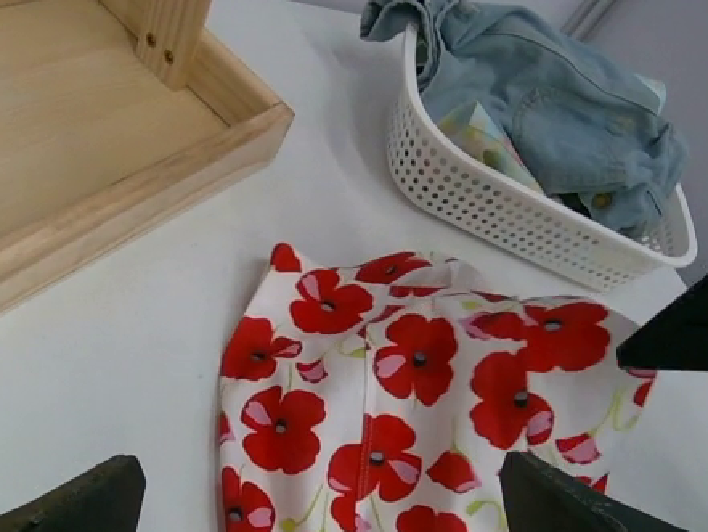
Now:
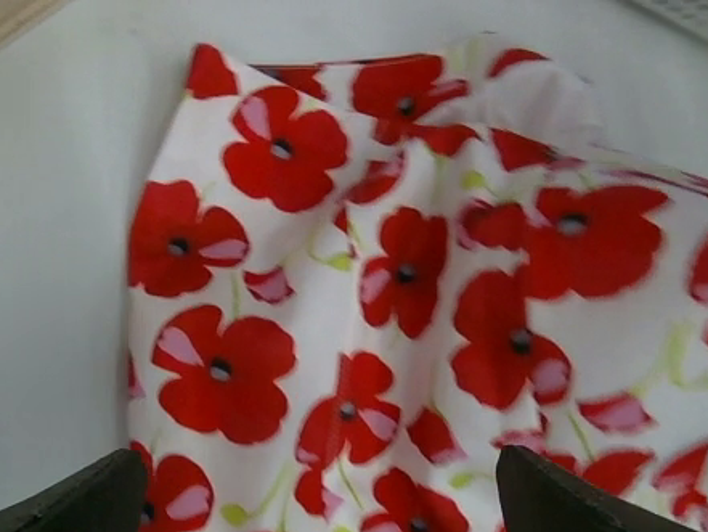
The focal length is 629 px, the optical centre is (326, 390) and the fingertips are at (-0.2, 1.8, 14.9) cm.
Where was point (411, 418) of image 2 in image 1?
[432, 464]
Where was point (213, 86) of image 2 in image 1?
[287, 265]
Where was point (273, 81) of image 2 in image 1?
[321, 267]
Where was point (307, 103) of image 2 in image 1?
[344, 280]
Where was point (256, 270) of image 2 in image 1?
[304, 362]
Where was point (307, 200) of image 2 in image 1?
[337, 328]
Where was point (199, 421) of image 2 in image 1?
[267, 463]
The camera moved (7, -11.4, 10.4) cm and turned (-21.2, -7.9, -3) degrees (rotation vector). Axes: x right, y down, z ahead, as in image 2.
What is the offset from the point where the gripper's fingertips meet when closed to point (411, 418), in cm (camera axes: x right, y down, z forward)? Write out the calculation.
Match in image 1: (432, 464)
Lens distortion: small
Corrected for the turn = (432, 464) rotated by (21.2, 7.9, 3) degrees = (531, 234)
Shift in y = 234 - 418 = -184 px
Pixels from centre = 234 - 390 = -156 px
Depth = (focal length * move down - pixels from centre * move ahead) / shift = (629 * (-11.4) - (-156) * 10.4) / (-184) = (-7170.6 - (-1622.4)) / (-184) = -5548.2 / (-184) = 30.2 cm
Right of the camera = (x - centre x) * depth / focal length = (411 - 326) * 30.2 / 629 = 4.1 cm
Down from the camera = (y - centre y) * depth / focal length = (418 - 390) * 30.2 / 629 = 1.3 cm
Offset = (right, down, depth) - fingertips = (4.1, 1.3, 30.2) - (-0.2, 1.8, 14.9) = (4.3, -0.5, 15.3) cm
If I closed now, would that point be between the fingertips? no
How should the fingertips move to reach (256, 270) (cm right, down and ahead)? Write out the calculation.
Match in image 1: (304, 362)
Lens distortion: small
Corrected for the turn = (304, 362) rotated by (21.2, 7.9, 3) degrees = (402, 113)
Shift in y = 113 - 270 = -157 px
Pixels from centre = 113 - 390 = -277 px
Depth = (focal length * move down - pixels from centre * move ahead) / shift = (629 * (-11.4) - (-277) * 10.4) / (-157) = (-7170.6 - (-2880.8)) / (-157) = -4289.8 / (-157) = 27.3 cm
Right of the camera = (x - centre x) * depth / focal length = (256 - 326) * 27.3 / 629 = -3.0 cm
Down from the camera = (y - centre y) * depth / focal length = (270 - 390) * 27.3 / 629 = -5.2 cm
Offset = (right, down, depth) - fingertips = (-3.0, -5.2, 27.3) - (-0.2, 1.8, 14.9) = (-2.8, -7.0, 12.4) cm
If I closed now, would that point be between the fingertips? no
